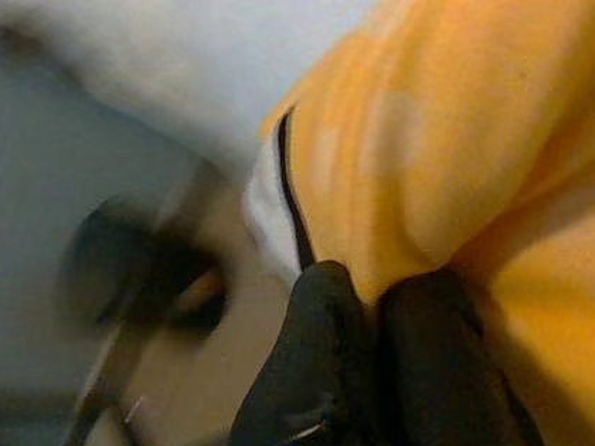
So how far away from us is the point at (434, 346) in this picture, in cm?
roughly 6.8 cm
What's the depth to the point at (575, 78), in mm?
roughly 69 mm
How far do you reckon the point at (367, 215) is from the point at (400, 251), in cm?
roughly 0.7 cm
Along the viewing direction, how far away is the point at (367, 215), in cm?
roughly 7.8 cm
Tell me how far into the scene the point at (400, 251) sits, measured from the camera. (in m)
roughly 0.079 m
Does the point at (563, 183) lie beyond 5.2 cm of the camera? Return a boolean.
true
